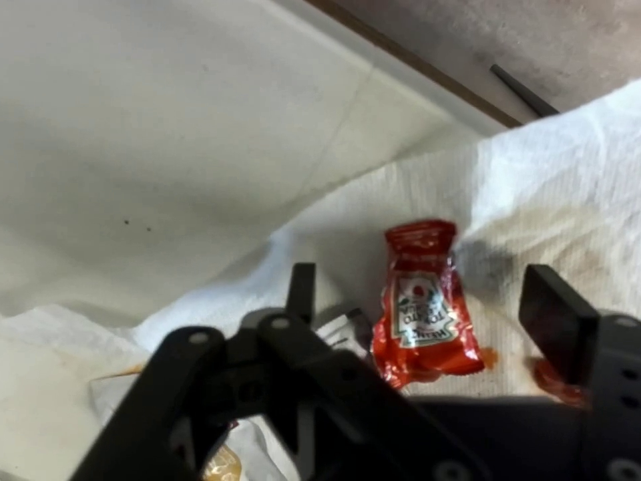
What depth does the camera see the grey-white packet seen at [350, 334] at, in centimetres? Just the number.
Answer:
18.3
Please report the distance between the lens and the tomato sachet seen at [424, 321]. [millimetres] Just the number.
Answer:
163
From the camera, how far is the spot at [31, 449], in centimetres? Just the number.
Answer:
23.9
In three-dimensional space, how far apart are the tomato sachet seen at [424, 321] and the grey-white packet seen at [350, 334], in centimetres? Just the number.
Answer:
3.2
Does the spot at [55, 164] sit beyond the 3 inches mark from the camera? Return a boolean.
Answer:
True
